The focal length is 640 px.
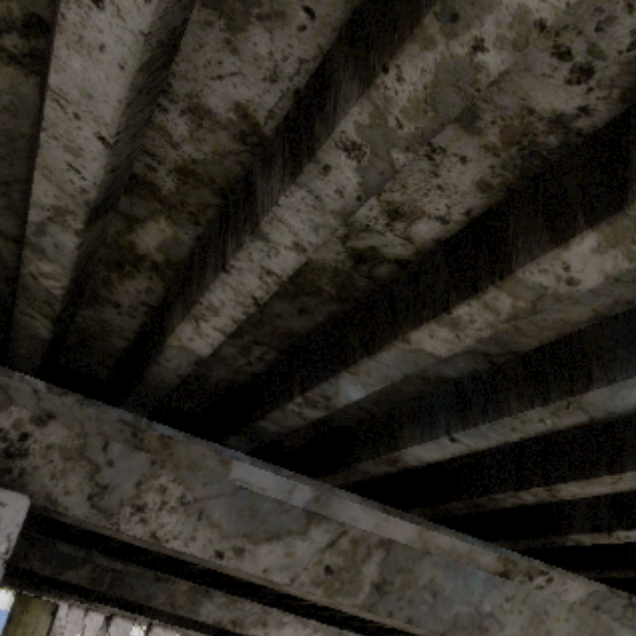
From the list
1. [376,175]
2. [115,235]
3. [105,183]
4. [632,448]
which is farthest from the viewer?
[632,448]

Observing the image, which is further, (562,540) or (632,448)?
(562,540)

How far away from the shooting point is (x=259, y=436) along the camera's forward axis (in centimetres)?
283

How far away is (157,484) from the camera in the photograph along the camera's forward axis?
2421mm

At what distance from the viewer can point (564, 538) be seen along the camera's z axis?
3230 mm

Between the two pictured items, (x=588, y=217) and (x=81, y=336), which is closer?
(x=588, y=217)

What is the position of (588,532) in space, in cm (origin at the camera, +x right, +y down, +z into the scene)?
(116, 95, 307)

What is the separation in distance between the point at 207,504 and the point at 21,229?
1.27 m

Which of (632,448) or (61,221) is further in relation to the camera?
(632,448)

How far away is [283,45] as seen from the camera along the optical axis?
4.09 ft

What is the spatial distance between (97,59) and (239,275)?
70cm

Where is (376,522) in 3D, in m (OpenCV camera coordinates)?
(0.22, 0.85, 2.74)

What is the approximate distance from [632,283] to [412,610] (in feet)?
5.74

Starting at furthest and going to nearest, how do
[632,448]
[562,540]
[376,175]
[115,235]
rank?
[562,540] → [632,448] → [115,235] → [376,175]

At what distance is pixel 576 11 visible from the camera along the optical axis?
3.70ft

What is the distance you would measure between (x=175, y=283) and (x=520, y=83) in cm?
122

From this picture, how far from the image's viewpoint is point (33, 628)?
121 ft

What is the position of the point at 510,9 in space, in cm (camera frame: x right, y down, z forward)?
(26, -43, 96)

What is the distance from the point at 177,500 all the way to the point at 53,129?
1.61 m

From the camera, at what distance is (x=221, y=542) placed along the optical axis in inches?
98.9

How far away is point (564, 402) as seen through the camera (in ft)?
6.53

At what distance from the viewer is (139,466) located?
2397 millimetres

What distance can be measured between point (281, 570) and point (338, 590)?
10.3 inches
